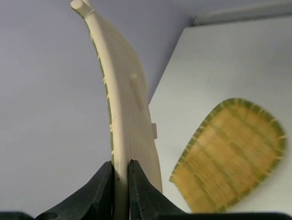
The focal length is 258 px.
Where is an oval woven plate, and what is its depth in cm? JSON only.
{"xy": [230, 151], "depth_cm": 43.7}
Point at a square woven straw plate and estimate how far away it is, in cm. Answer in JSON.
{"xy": [124, 93], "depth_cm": 14.4}
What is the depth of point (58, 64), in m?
0.608
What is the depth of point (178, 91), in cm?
62.9
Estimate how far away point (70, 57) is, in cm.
61.4
